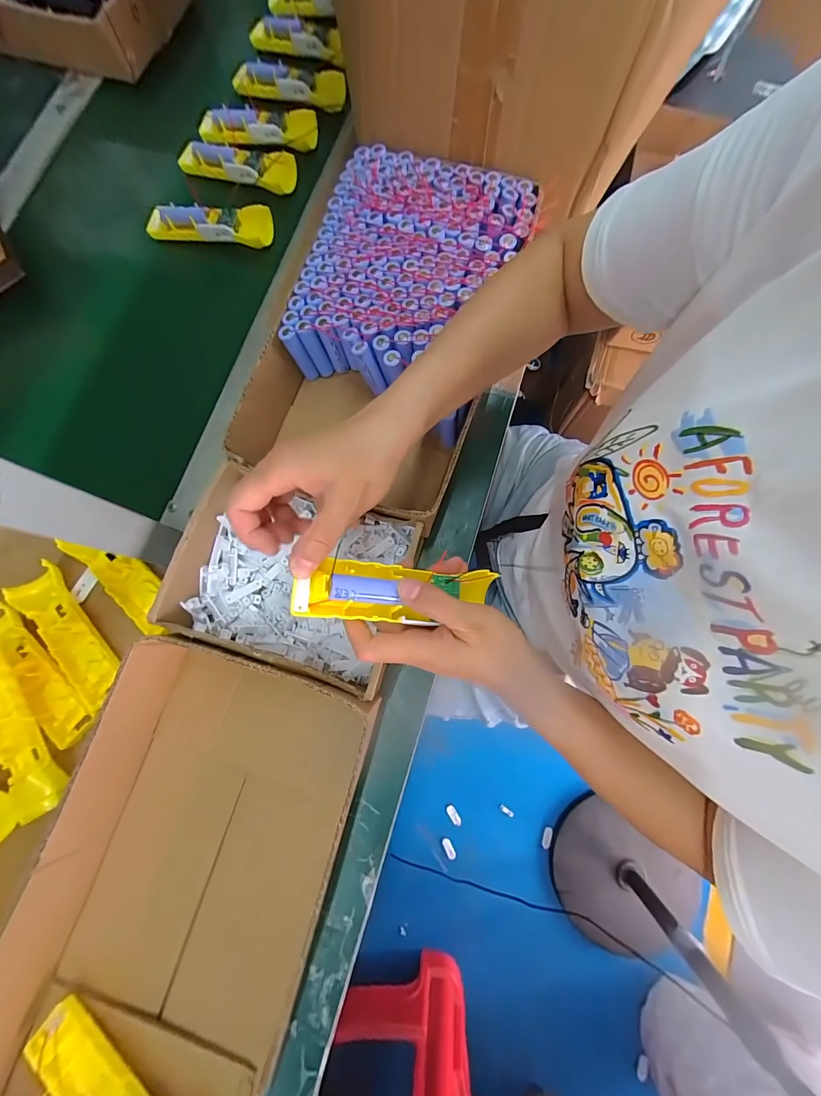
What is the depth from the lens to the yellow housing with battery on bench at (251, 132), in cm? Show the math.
Edges: (199, 125), (318, 132)
True size parallel to the image plane ≈ 15.8 cm
Apparent size = √((318 - 199)² + (132 - 125)²) = 119 px
Focal length ≈ 380 px
Distance = focal length · true size / apparent size = 380 · 15.8 / 119 = 50.5 cm
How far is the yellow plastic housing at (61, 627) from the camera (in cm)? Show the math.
Edges: (4, 588), (98, 711)
True size parallel to the image plane ≈ 15.8 cm
Apparent size = √((98 - 4)² + (711 - 588)²) = 155 px
Distance = focal length · true size / apparent size = 380 · 15.8 / 155 = 38.7 cm
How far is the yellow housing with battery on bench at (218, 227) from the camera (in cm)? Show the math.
Edges: (146, 227), (274, 227)
True size parallel to the image plane ≈ 16.5 cm
Apparent size = 274 - 146 = 128 px
Distance = focal length · true size / apparent size = 380 · 16.5 / 128 = 49.0 cm
